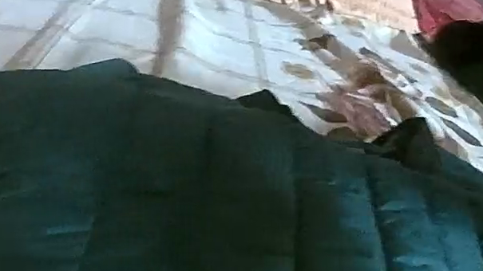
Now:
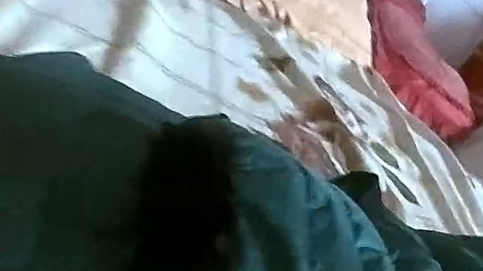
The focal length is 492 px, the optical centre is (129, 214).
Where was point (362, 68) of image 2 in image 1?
[411, 35]
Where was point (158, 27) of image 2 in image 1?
[199, 31]
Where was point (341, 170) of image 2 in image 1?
[395, 123]
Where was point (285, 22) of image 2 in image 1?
[327, 7]
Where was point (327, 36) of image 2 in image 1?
[370, 11]
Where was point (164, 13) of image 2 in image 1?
[203, 19]
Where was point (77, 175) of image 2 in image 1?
[127, 151]
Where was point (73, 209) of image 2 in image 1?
[126, 177]
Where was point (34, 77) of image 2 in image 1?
[80, 82]
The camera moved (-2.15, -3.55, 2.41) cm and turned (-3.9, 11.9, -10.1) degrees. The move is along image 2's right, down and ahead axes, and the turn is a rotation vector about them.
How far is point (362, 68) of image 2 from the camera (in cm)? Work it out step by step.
In image 1: (411, 35)
Lens distortion: too large to triangulate
Depth by eye ≈ 89.6 cm
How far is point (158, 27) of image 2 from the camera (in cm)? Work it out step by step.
In image 1: (199, 31)
Lens distortion: too large to triangulate
Depth by eye ≈ 46.5 cm
